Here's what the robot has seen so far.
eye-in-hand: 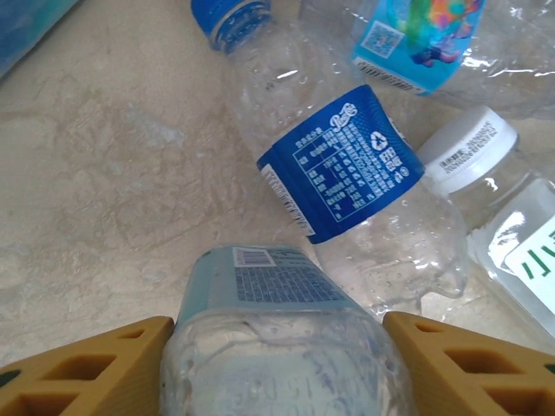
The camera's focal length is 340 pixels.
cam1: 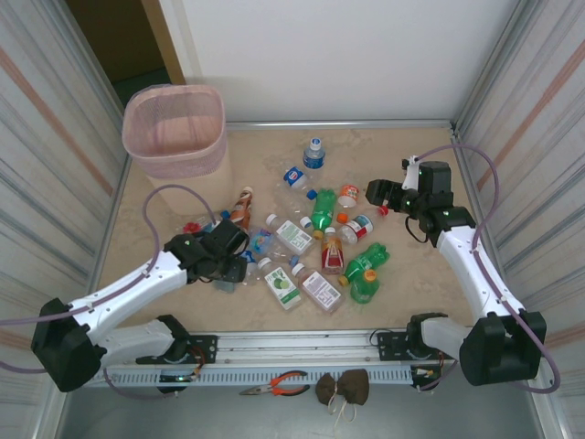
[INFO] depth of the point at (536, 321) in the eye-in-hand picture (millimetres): 151
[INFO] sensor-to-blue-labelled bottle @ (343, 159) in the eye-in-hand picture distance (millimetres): 118
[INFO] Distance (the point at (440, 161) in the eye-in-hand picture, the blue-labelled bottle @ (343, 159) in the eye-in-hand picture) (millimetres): 48
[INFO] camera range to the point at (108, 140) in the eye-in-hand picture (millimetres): 176
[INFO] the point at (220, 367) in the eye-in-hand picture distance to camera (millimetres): 62
